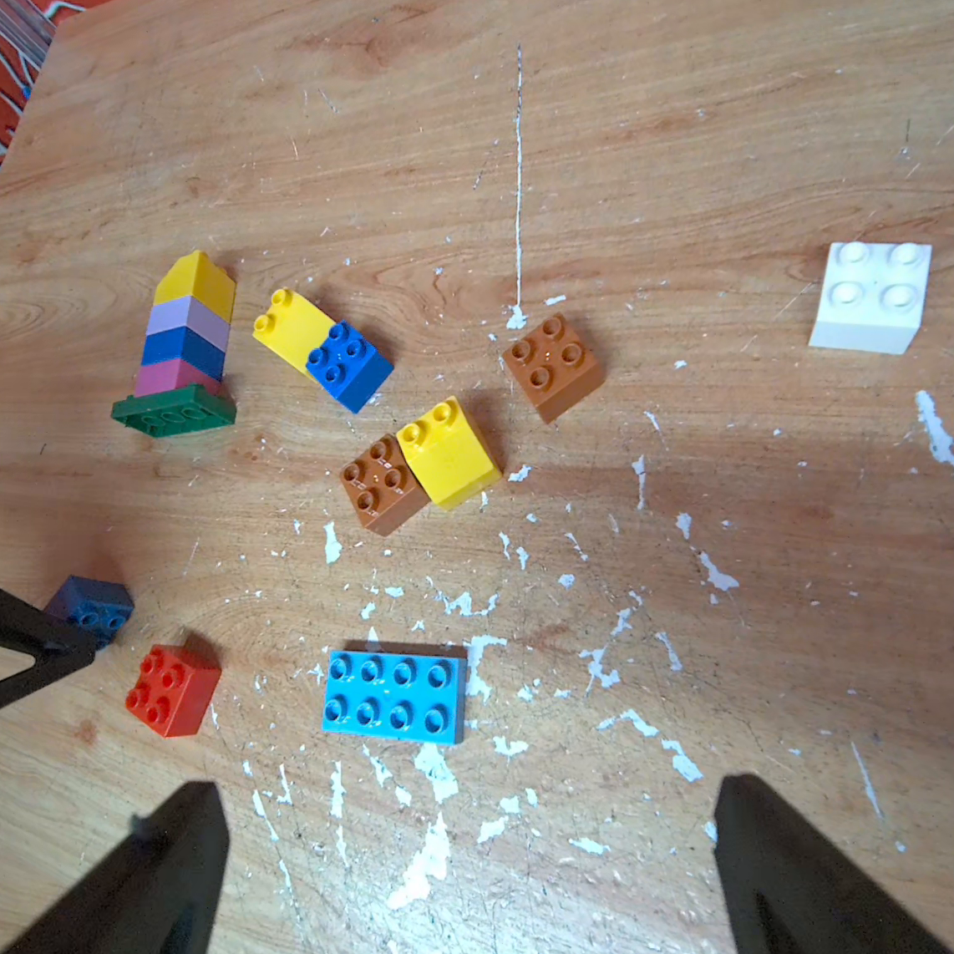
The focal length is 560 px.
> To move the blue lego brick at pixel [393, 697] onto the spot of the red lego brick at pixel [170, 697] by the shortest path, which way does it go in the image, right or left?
Left.
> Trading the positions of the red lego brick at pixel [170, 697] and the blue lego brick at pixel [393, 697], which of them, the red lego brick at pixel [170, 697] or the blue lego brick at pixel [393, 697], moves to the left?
The blue lego brick.
